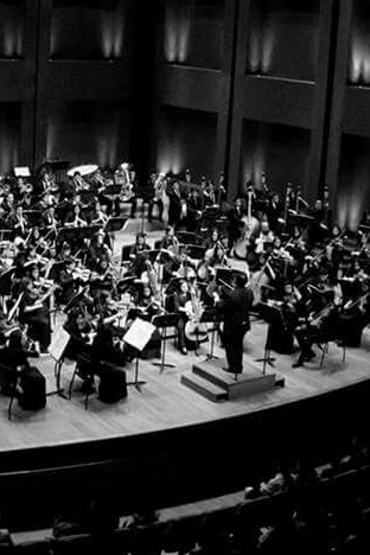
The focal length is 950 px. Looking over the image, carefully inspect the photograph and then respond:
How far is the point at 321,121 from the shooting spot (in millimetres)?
20244

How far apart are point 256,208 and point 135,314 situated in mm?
8278

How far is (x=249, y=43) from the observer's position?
854 inches

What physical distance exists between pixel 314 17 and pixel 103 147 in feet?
23.4

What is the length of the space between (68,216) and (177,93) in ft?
26.4

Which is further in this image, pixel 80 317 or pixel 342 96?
pixel 342 96

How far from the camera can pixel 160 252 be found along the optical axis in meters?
14.9

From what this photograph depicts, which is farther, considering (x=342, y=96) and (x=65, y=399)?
(x=342, y=96)

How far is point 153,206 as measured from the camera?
2179 cm

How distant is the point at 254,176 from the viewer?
22780 mm

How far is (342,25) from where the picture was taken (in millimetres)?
19481

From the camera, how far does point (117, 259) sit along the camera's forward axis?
53.9 feet

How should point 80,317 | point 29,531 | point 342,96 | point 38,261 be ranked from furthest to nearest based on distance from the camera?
point 342,96, point 38,261, point 80,317, point 29,531

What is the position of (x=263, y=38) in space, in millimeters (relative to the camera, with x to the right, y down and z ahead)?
(1861, -5591, 21873)

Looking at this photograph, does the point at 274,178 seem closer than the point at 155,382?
No

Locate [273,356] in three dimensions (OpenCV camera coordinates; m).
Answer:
(1.21, 1.07, 13.28)

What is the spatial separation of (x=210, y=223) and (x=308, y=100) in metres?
4.58

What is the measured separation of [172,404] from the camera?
11223mm

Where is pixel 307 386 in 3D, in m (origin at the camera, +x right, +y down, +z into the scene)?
(1.53, 1.35, 12.18)

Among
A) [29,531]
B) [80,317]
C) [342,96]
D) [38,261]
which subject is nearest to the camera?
[29,531]

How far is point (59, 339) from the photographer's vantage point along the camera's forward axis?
13108 millimetres

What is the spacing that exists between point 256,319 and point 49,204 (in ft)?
16.5

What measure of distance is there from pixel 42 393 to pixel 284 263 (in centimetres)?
532
